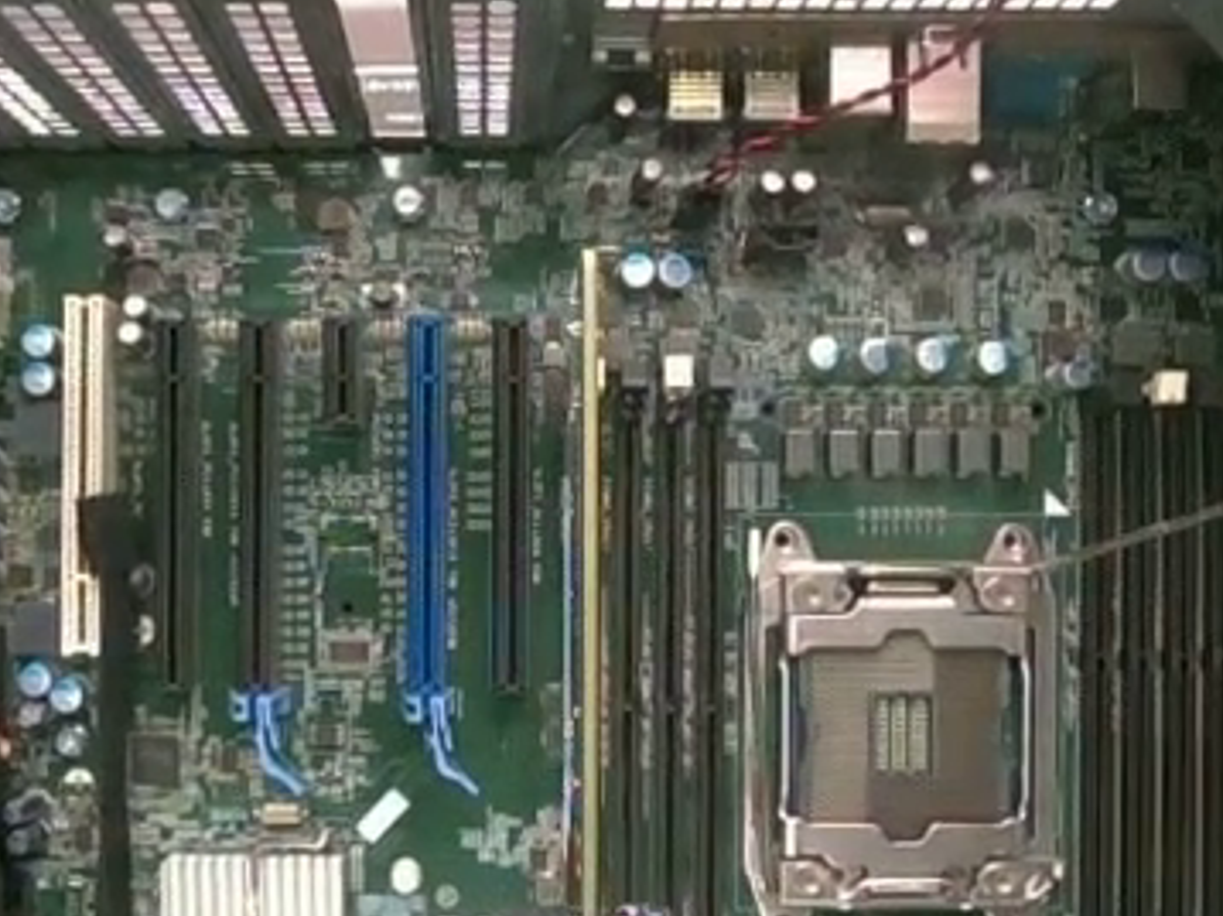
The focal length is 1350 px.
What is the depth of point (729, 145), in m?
0.332
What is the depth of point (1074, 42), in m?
0.310
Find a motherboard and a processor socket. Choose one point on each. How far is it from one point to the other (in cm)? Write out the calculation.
Motherboard: at (671, 517), depth ≈ 33.1 cm
Processor socket: at (900, 681), depth ≈ 32.9 cm
Difference across the image ≈ 6.9 cm
Depth difference = 33.1 - 32.9 = 0.2 cm
Total distance = √(difference across the image² + depth difference²) = √(6.9² + 0.2²) = 6.9 cm
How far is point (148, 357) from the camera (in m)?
0.334
